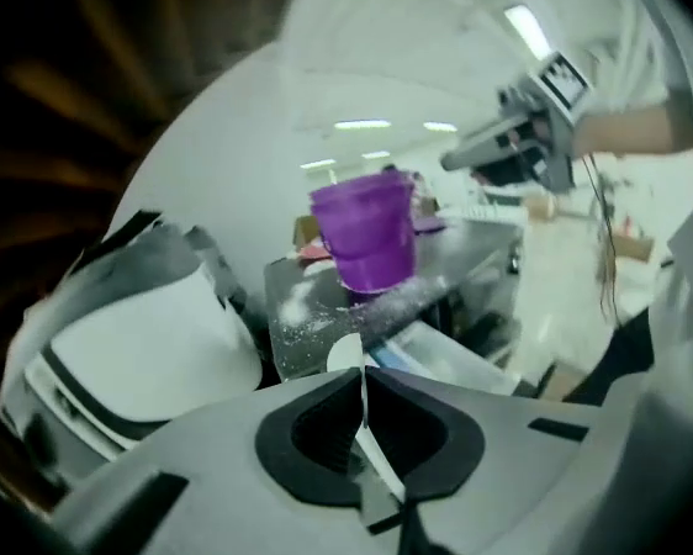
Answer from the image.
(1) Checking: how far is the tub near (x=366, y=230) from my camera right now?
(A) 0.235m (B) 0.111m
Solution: (A)
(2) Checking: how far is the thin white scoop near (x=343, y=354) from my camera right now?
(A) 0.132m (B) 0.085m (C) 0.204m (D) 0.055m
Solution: (A)
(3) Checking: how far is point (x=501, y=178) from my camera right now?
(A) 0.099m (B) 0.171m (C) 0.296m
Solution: (B)
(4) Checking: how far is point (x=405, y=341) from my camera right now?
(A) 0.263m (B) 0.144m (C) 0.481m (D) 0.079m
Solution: (A)
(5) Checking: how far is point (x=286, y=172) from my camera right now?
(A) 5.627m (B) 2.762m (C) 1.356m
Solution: (C)
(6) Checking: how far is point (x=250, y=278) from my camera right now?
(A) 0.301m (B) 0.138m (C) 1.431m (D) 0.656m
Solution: (C)
